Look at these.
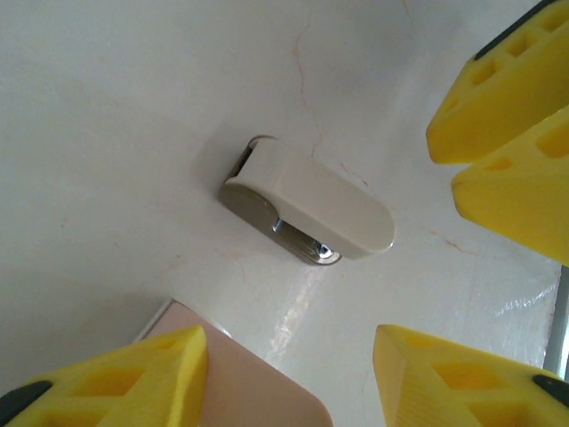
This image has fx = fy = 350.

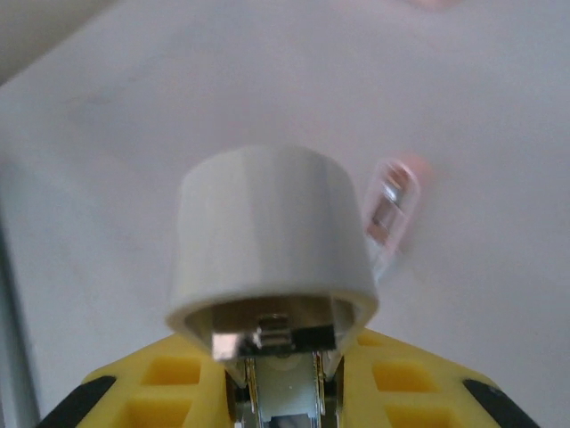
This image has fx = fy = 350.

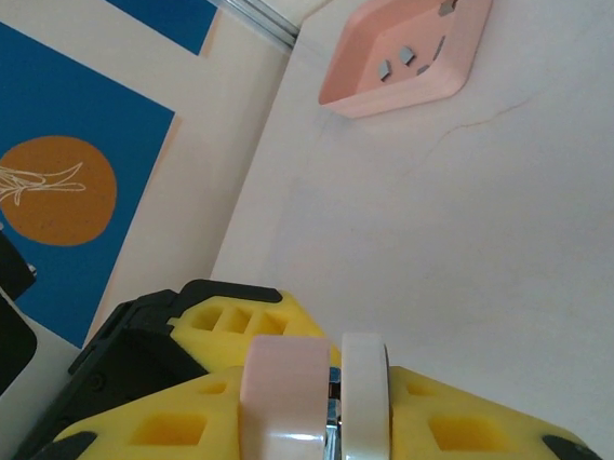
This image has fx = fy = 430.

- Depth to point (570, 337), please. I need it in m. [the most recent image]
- 0.227 meters
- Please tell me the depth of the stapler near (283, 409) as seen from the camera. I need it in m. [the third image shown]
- 0.070 meters
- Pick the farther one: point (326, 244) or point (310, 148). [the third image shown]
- Point (310, 148)
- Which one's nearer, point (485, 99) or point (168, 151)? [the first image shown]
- Point (485, 99)
